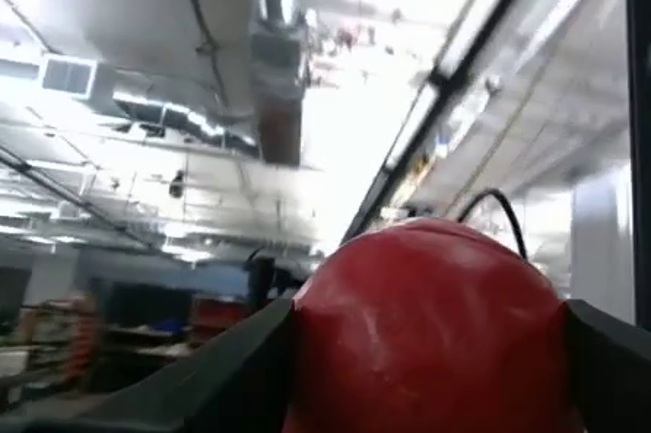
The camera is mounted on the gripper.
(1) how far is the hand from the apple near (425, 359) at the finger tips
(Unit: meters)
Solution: 0.019 meters
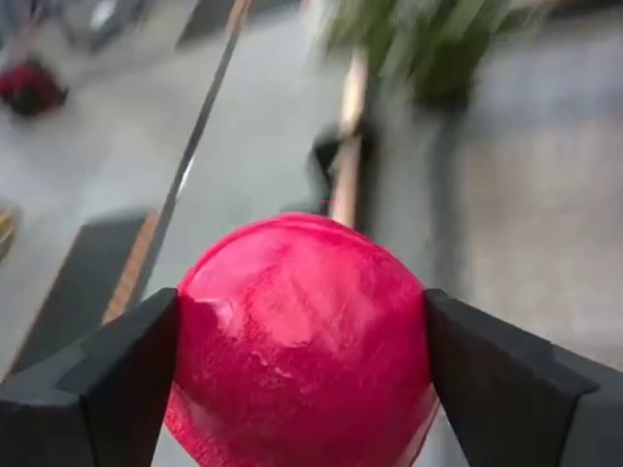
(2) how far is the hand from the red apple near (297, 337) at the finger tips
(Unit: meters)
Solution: 0.020 meters
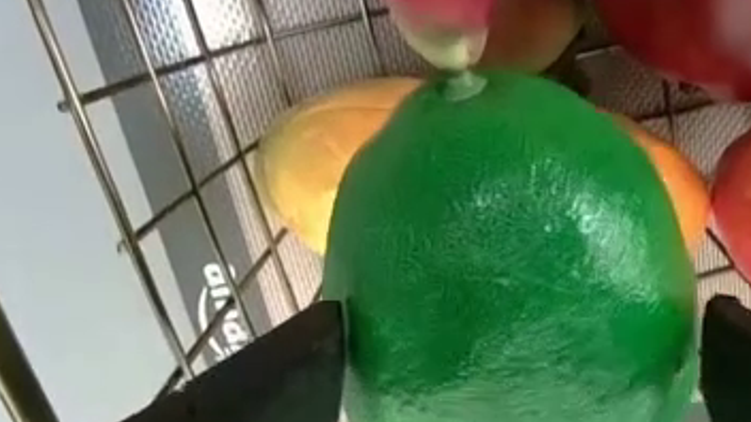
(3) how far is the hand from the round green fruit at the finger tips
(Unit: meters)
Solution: 0.018 meters
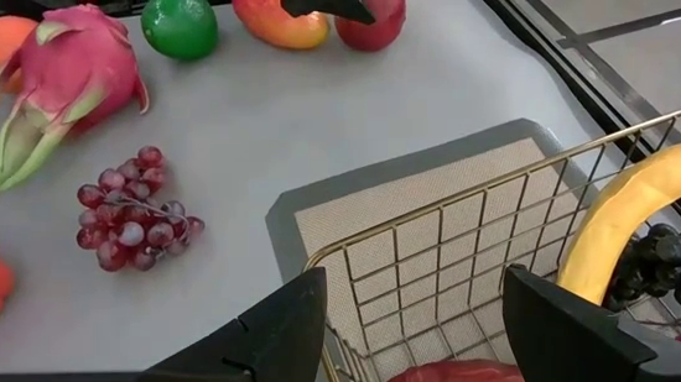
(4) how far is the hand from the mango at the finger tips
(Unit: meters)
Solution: 0.414 meters
